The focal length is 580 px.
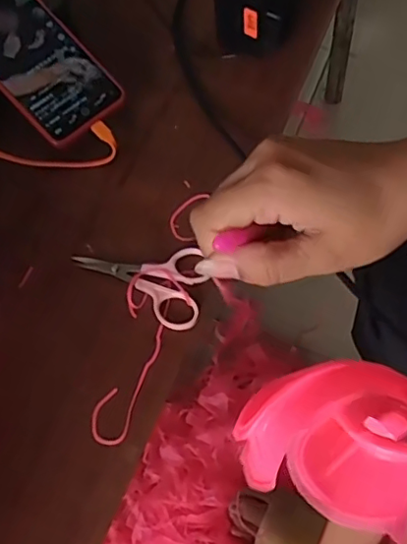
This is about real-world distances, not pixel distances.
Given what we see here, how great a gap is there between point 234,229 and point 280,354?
61.9 centimetres

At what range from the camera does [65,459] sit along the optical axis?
40.6 cm

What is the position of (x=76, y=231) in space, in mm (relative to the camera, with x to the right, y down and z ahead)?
(-101, -32, 486)

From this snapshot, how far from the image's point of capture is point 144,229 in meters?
0.477

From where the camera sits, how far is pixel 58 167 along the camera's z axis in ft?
1.676

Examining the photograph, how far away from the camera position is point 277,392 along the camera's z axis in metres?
0.275

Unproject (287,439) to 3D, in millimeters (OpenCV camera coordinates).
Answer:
(39, 78, 263)

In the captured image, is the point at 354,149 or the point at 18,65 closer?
the point at 354,149

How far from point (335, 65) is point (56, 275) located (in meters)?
0.729

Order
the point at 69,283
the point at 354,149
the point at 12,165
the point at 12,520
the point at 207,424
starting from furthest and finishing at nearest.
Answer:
the point at 207,424, the point at 12,165, the point at 69,283, the point at 12,520, the point at 354,149

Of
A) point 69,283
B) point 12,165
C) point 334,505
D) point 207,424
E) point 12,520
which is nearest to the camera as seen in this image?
point 334,505

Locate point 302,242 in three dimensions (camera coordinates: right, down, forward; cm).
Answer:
(4.8, -1.4, 27.6)

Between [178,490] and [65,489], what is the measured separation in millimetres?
396

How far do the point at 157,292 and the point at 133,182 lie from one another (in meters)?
0.103

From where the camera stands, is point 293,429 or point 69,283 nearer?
point 293,429

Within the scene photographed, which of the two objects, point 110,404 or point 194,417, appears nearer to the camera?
point 110,404

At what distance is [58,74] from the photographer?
0.504 m

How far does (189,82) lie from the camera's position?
530mm

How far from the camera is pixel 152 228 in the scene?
0.477m

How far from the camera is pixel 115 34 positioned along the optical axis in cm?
55.6

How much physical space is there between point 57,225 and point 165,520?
0.455m

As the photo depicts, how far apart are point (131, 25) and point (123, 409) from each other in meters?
0.356

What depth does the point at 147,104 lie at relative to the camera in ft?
1.734
